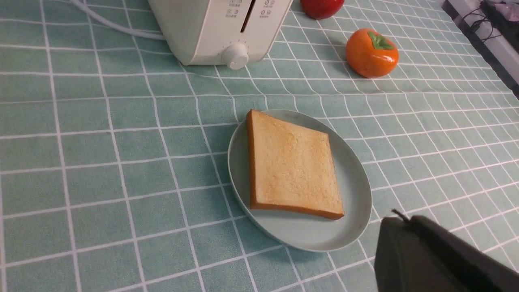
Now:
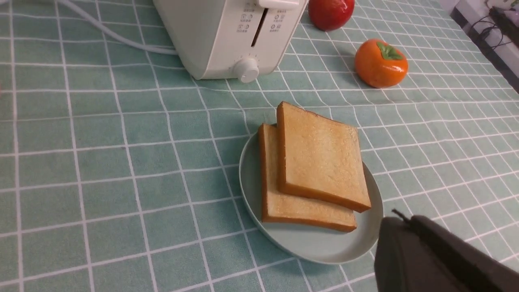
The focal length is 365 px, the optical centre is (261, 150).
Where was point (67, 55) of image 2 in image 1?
[50, 37]
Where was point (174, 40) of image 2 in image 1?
[161, 25]
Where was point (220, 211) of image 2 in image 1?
[208, 198]
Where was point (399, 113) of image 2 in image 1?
[389, 103]
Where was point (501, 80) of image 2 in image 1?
[490, 73]
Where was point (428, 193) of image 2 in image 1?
[416, 183]
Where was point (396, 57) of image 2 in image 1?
[387, 47]
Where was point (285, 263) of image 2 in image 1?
[273, 250]
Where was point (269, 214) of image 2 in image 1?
[257, 201]
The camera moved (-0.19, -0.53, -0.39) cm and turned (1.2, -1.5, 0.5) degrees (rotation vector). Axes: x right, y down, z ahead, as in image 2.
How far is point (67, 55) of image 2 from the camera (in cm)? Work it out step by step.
In image 1: (50, 37)
Lens distortion: small
Without the rotation = (50, 37) rotated by (-1.2, 1.5, -0.5) degrees = (63, 49)
Shift in y = 49 − 55 = -6 px, too small to triangulate
Depth ≈ 40.3 cm
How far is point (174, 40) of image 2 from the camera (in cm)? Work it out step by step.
In image 1: (161, 25)
Lens distortion: small
Without the rotation = (161, 25) rotated by (-1.2, 1.5, -0.5) degrees = (171, 35)
Shift in y = 35 − 40 = -5 px, too small to triangulate
Depth ≈ 44.5 cm
